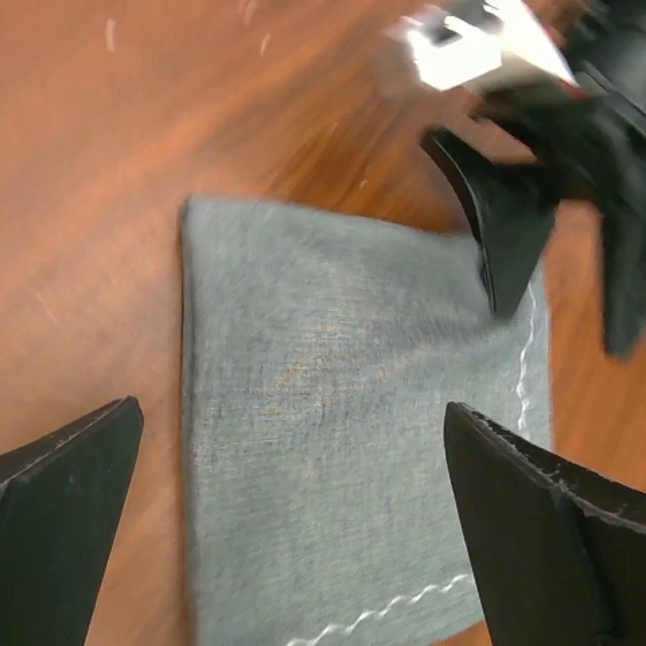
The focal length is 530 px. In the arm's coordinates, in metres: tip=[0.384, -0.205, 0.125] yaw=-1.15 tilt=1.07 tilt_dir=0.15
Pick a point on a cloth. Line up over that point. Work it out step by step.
Cloth: pixel (333, 337)
Going straight down, the gripper lands at: (192, 413)
Gap right in the picture ≈ 0.076 m
Gap up in the picture ≈ 0.042 m
Picture right, in the arm's axes = (cos(yaw), sin(yaw)) = (cos(-1.15), sin(-1.15)) = (0.408, -0.913)
Picture up, in the arm's axes = (-sin(yaw), cos(yaw)) = (0.913, 0.408)
Move = gap right × picture right + gap up × picture up = 0.076 × (0.408, -0.913) + 0.042 × (0.913, 0.408) = (0.069, -0.052) m
Goal = tip + move = (0.384, -0.205) + (0.069, -0.052) = (0.453, -0.257) m
Length of the move = √(0.069² + (-0.052)²) = 0.086 m
Lined up before moving (within 0.02 m)? 0.086 ≥ 0.02, so no
